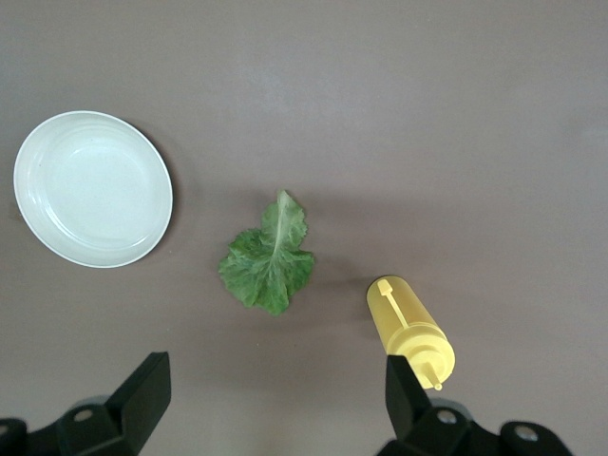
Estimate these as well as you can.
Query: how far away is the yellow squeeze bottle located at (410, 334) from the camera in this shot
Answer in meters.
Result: 0.359 meters
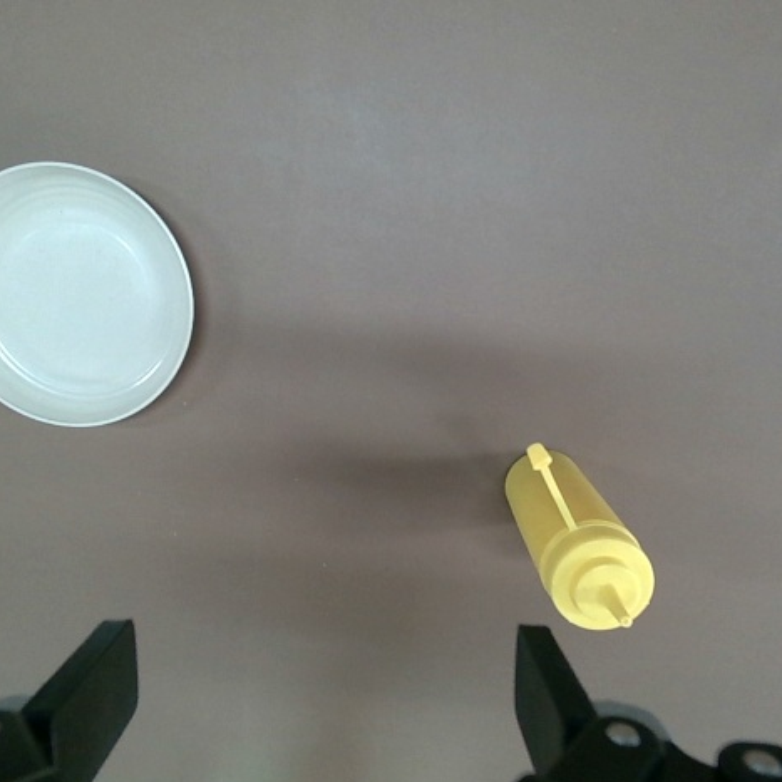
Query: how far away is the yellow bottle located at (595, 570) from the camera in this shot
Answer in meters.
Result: 0.377 meters
